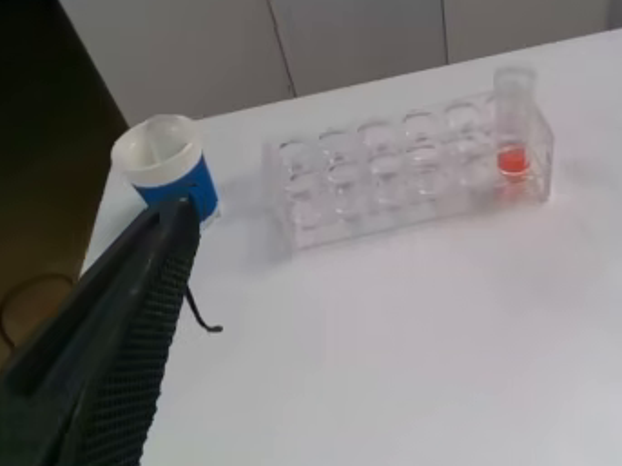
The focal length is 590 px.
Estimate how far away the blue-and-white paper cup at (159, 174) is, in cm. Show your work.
Real span ~ 6.4 cm
Endpoints: (131, 182), (205, 162)
Span in pixels = sqrt((205 - 131)**2 + (182 - 162)**2) = 77 px
Depth = focal length * real span / span in pixels = 590 * 6.4 / 77 = 49.0 cm
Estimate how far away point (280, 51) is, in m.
1.407
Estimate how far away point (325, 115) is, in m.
0.653
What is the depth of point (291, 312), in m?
0.473
